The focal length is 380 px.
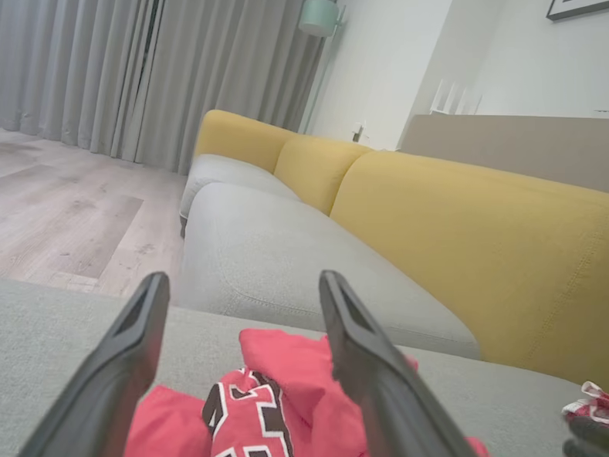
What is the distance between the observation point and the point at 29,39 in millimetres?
2884

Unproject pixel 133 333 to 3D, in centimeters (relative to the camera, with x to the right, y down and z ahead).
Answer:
(-3.6, 2.2, 7.5)

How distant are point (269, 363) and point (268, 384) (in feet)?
0.057

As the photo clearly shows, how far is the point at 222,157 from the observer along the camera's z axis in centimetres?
263.5

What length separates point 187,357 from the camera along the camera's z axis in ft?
1.052

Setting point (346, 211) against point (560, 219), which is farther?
point (346, 211)

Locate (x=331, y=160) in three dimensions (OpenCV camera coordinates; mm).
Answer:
(123, -326, 1899)

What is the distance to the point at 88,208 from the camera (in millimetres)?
1723

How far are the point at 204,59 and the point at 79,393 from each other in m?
3.747

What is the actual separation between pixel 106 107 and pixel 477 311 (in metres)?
3.401

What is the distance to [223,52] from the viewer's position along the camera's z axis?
3.397 metres

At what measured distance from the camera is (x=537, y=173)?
4.109ft

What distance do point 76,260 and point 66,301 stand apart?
99.3 cm

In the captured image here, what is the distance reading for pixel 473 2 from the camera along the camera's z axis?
191.0 cm

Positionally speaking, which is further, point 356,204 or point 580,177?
point 356,204

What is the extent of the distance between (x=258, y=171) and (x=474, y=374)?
2.012m

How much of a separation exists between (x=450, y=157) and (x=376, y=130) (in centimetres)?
69.4

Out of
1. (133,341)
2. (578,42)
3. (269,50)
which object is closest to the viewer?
(133,341)

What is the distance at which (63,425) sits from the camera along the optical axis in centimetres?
5.3

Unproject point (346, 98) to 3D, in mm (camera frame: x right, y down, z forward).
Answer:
(281, -918, 2811)

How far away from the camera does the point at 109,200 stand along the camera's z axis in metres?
1.964

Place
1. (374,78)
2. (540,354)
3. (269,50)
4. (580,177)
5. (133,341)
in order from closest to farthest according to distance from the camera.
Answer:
(133,341)
(540,354)
(580,177)
(374,78)
(269,50)

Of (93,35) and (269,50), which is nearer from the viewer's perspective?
(93,35)
